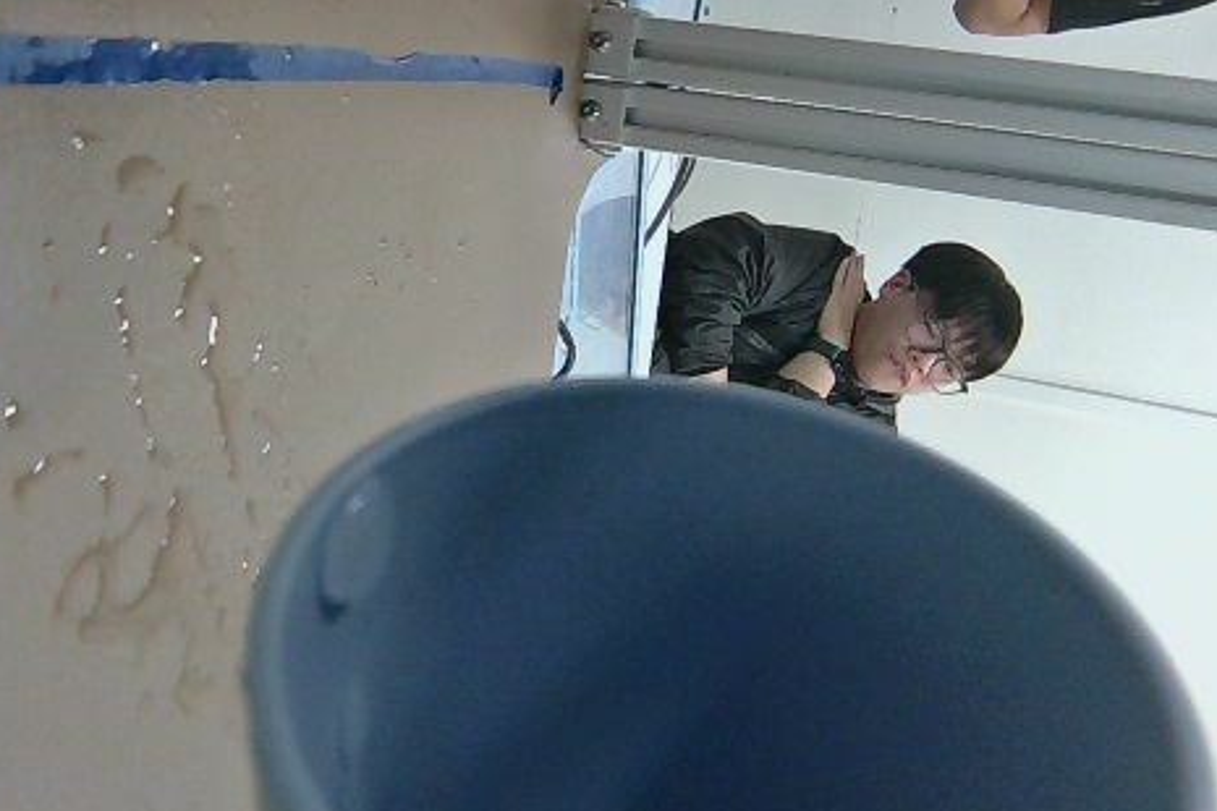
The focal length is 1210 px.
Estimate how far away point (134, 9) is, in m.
0.27
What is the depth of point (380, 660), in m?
0.14
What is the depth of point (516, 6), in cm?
48.9
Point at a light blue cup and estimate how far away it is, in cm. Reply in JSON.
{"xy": [663, 623], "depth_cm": 14.9}
